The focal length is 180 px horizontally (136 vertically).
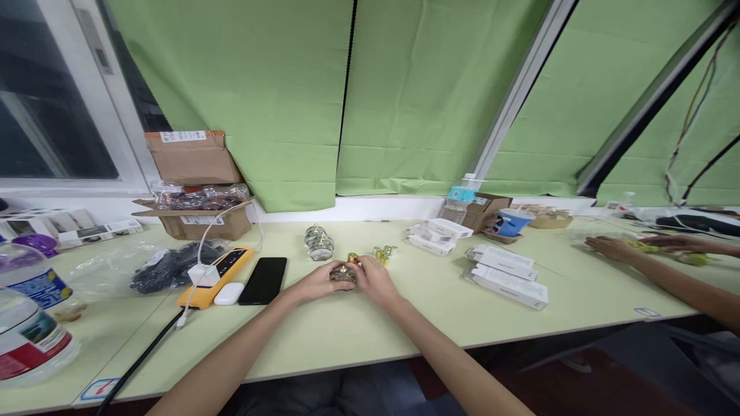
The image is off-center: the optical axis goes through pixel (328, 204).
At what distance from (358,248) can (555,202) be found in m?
1.173

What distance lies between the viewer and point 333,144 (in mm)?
684

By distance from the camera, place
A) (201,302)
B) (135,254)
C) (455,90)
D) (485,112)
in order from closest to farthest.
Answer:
(201,302), (135,254), (455,90), (485,112)

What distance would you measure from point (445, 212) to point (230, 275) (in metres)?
0.825

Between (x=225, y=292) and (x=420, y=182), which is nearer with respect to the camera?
(x=225, y=292)

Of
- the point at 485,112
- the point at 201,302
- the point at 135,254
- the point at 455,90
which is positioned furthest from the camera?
the point at 485,112

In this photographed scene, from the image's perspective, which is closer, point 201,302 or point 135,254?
point 201,302

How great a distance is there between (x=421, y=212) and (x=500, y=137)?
1.748ft

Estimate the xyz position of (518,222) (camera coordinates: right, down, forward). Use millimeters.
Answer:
(682, 88, 648)

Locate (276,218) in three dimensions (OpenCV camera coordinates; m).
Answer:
(-0.217, 0.079, 0.750)

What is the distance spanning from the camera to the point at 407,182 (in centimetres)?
89.8

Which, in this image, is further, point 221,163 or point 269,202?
point 269,202

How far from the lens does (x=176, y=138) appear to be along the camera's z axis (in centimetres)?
54.9

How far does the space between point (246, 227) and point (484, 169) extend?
1.119 metres

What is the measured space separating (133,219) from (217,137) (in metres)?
0.556

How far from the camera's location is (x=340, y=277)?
0.413 metres

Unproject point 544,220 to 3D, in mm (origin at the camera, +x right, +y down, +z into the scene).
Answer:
(974, 98, 818)

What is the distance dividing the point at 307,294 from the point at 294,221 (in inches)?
17.75

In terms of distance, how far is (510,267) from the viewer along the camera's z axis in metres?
0.467

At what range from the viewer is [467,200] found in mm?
694

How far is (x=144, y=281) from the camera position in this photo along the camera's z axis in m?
0.392

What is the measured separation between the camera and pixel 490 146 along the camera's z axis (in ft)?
2.627

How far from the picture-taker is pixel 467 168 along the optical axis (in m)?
0.898
